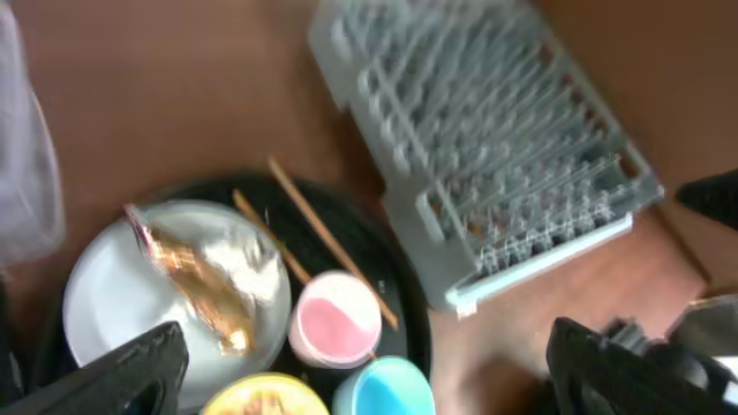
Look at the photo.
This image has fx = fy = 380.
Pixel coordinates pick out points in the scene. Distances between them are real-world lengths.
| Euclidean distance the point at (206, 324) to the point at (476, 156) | 46.4cm |
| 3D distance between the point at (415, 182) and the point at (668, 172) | 64.4cm |
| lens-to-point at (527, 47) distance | 75.7cm |
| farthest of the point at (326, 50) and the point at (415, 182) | The point at (326, 50) |
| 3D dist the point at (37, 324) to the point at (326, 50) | 47.9cm |
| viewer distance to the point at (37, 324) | 31.3cm |
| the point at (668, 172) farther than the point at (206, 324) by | 43.0cm |
